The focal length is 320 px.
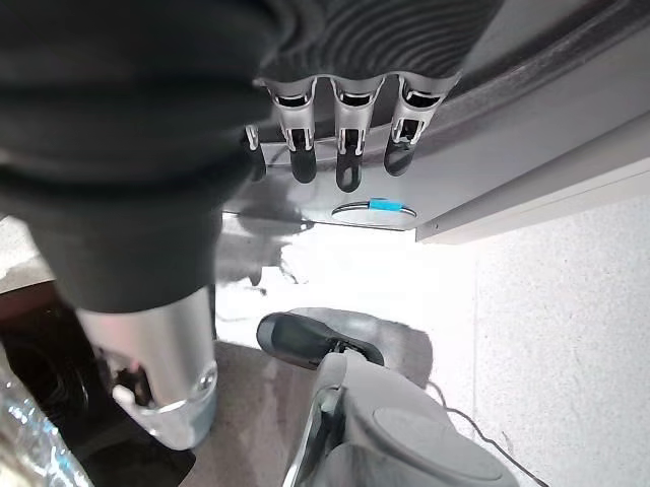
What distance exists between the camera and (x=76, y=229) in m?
0.058

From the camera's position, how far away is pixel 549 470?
51.2 centimetres

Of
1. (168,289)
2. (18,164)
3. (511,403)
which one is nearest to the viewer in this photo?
(18,164)

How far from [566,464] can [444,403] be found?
0.221m

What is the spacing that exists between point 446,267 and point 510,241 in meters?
0.116

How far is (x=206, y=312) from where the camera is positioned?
0.104m

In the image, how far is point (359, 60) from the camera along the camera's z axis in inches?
2.96

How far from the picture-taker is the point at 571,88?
0.164 meters

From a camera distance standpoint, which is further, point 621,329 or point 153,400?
point 621,329

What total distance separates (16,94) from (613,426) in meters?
0.779

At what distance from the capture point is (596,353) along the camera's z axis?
1.733 feet

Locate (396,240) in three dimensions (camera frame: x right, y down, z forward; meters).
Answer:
(0.146, -0.030, 0.540)

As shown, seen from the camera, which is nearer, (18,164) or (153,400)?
(18,164)

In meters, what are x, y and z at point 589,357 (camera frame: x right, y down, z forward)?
(0.460, 0.163, 0.528)

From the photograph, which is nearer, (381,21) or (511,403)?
(381,21)

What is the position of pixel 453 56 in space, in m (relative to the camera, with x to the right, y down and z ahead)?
(0.034, -0.048, 0.076)

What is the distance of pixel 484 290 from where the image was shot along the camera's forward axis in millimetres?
534

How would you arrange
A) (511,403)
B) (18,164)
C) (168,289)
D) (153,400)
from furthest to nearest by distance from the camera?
(511,403) > (153,400) > (168,289) > (18,164)

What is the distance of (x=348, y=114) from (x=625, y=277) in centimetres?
67.0

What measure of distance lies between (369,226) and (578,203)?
296mm

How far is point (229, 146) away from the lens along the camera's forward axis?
2.52 inches

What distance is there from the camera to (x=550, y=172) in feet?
0.770

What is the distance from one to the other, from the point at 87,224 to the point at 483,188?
12.36 inches
